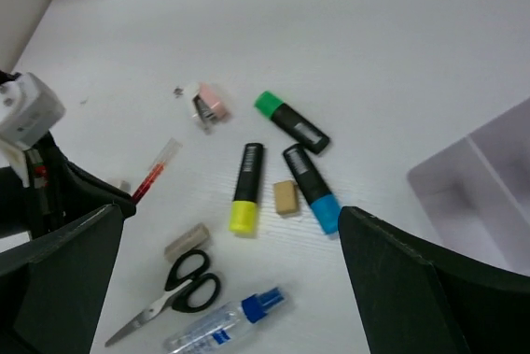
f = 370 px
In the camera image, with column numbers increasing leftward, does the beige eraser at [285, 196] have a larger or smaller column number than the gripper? smaller
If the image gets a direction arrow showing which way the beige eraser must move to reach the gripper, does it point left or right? left
